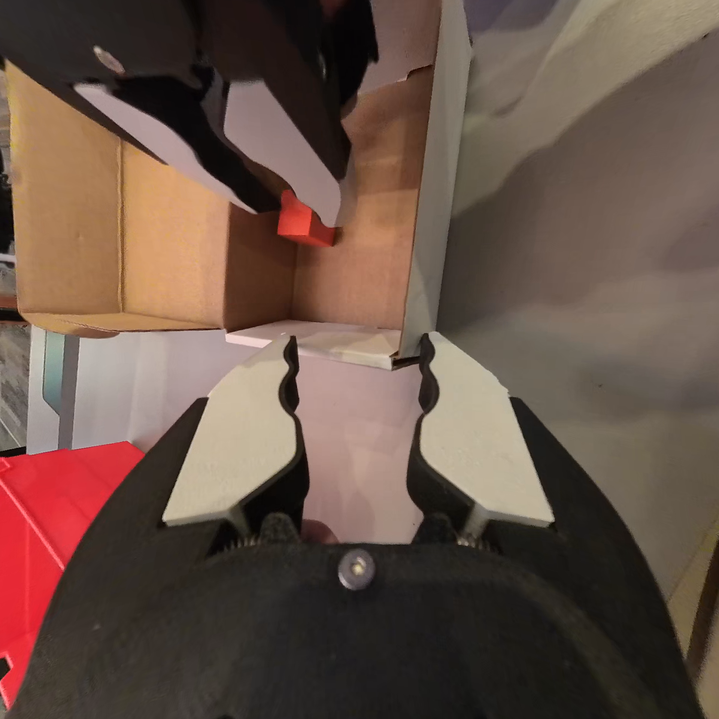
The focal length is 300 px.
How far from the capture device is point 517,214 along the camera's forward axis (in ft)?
0.47

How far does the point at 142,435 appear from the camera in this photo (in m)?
0.33

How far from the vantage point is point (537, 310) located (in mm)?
141

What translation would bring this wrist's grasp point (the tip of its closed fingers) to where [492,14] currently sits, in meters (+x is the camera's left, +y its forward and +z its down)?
(-0.063, 0.001, -0.154)

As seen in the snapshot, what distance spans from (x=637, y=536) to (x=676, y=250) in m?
0.12

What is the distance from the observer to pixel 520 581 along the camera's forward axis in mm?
48

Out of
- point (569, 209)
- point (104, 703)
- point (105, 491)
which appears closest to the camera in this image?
point (104, 703)

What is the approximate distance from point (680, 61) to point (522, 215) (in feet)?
0.23

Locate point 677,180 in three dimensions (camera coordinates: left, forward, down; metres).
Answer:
(-0.122, 0.116, -0.069)

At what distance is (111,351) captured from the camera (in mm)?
354

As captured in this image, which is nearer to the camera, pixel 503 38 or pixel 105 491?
pixel 503 38

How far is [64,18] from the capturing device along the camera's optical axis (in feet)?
0.21

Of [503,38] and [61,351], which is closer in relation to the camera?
[503,38]

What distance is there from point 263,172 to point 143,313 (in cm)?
12.2

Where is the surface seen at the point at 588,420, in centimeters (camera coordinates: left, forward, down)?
(-10.1, 13.3, 2.7)

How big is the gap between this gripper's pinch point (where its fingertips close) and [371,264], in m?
0.06

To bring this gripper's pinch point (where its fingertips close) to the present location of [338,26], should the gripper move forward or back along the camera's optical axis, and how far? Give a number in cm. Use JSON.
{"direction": "back", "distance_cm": 4.9}

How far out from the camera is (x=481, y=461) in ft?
0.23

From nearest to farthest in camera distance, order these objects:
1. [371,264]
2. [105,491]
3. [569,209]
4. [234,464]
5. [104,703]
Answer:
[104,703]
[234,464]
[569,209]
[371,264]
[105,491]

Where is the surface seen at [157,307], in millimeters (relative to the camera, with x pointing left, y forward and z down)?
(132, 197, -34)

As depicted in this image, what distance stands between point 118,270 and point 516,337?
0.26 meters

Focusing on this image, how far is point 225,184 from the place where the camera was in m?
0.14

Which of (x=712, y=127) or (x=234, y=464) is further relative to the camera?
(x=712, y=127)

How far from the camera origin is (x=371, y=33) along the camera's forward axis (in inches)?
4.06

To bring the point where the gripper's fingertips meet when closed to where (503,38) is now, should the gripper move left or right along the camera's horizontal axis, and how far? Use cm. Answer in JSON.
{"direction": "right", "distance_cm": 6.7}

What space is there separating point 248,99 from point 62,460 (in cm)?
35.0

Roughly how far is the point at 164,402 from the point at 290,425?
287 millimetres
